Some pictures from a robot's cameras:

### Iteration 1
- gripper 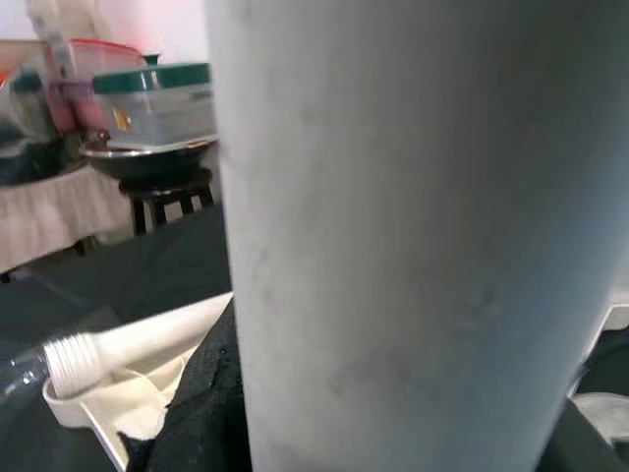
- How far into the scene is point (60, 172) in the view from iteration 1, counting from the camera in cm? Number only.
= 100.7
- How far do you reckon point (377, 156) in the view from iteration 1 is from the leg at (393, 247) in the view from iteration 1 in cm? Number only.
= 1.1

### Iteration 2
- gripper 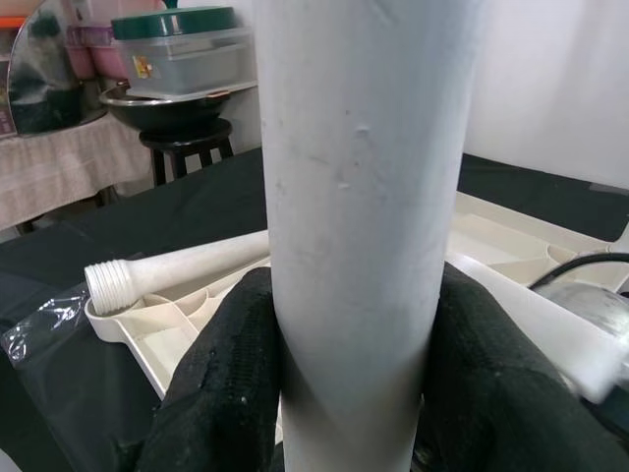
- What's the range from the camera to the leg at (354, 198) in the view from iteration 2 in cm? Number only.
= 5.7
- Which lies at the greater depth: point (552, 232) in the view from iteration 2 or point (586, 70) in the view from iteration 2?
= point (586, 70) in the view from iteration 2
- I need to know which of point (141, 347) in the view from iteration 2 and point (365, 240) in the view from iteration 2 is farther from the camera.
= point (141, 347) in the view from iteration 2
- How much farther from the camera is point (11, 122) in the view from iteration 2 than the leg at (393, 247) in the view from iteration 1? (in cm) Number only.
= 85.6
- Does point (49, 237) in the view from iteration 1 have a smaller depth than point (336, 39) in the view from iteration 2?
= no
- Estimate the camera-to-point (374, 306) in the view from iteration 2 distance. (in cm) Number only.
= 6.3
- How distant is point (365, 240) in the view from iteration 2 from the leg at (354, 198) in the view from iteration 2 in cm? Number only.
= 0.7
